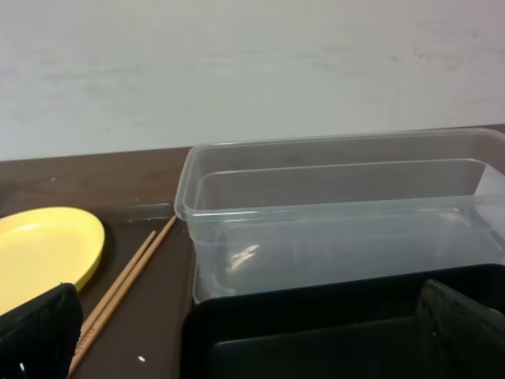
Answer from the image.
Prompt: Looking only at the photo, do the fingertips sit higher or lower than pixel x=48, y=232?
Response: lower

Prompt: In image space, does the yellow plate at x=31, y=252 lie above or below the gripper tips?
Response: above

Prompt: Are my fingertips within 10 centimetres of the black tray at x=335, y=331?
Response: no

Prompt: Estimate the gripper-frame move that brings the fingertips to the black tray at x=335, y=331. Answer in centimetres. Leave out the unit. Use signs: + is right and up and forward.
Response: [7.2, -14.1, 12.4]

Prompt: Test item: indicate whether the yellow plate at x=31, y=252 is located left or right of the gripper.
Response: left

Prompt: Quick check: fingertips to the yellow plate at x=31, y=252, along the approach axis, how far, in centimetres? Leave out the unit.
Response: 24.7

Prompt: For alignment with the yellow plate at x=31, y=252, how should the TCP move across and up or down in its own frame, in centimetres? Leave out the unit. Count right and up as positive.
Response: [-24.2, -15.5]

